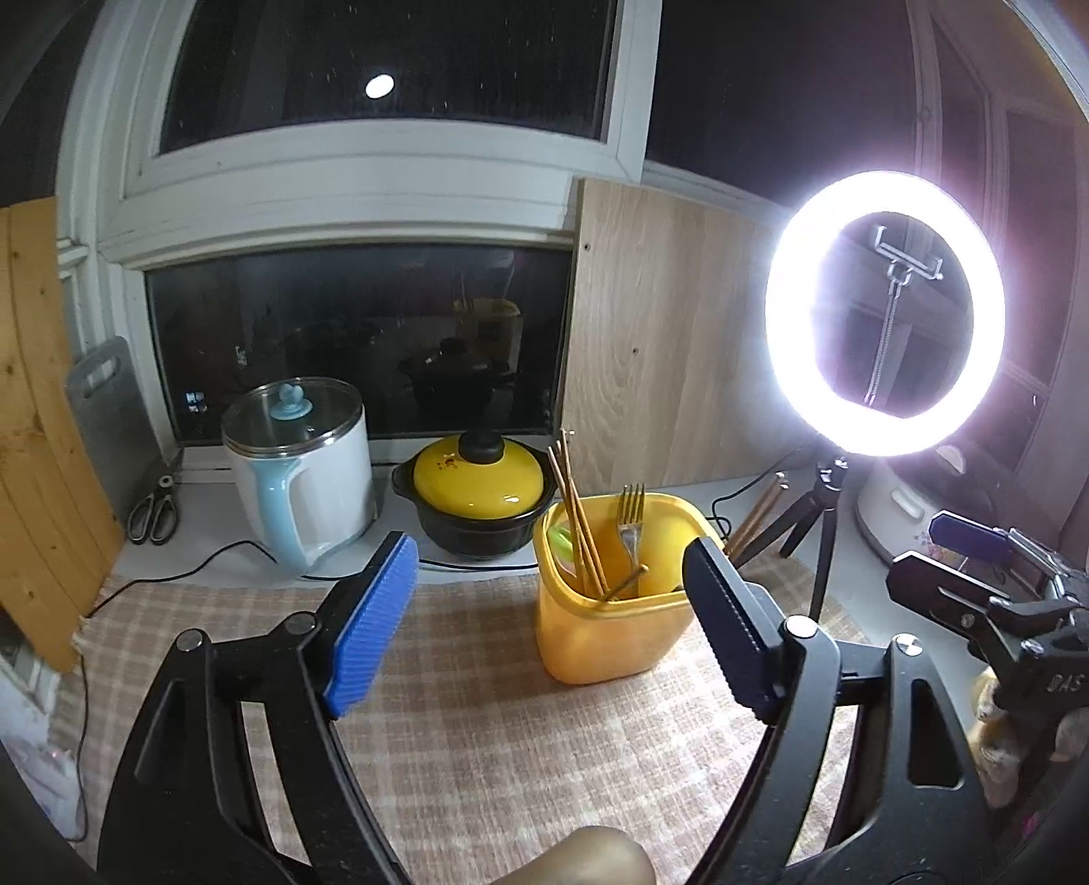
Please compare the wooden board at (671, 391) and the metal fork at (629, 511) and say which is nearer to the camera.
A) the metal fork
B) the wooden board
A) the metal fork
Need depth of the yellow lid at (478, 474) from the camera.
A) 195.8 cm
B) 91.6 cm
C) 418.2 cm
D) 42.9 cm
D) 42.9 cm
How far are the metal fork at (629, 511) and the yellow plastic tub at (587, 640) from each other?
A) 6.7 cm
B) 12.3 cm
B) 12.3 cm
